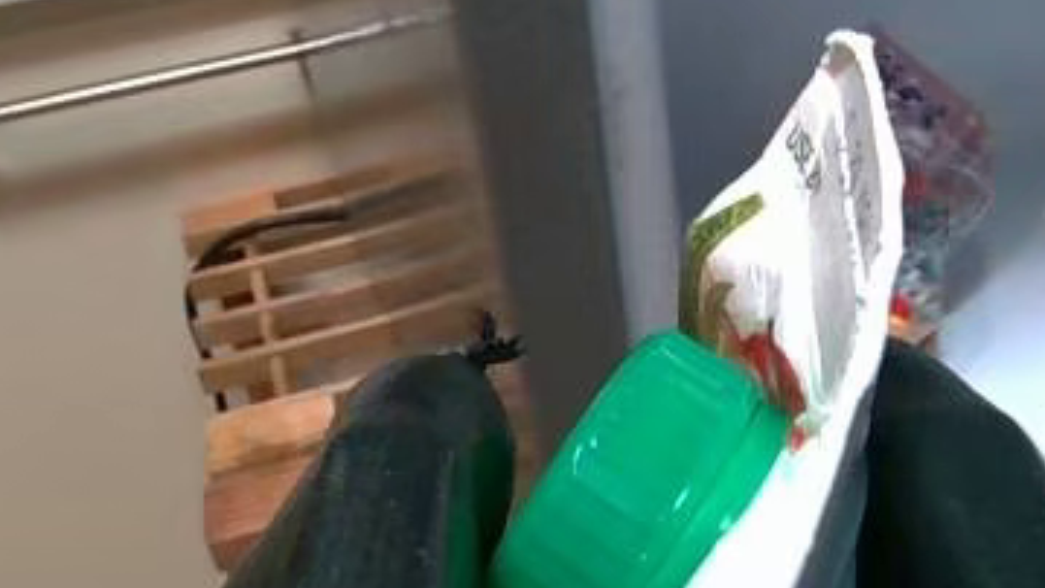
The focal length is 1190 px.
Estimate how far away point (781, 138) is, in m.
0.099
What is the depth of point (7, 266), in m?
0.629
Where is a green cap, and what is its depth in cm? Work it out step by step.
Pixel: (662, 467)
Endpoints: (552, 464), (698, 565)
Apparent span = sqrt((698 - 552)**2 + (565 - 464)**2) = 178 px
True span ~ 1.2 cm
Distance from the camera = focal length * true span / apparent span = 1190 * 1.2 / 178 = 8.0 cm
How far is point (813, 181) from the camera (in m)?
0.091
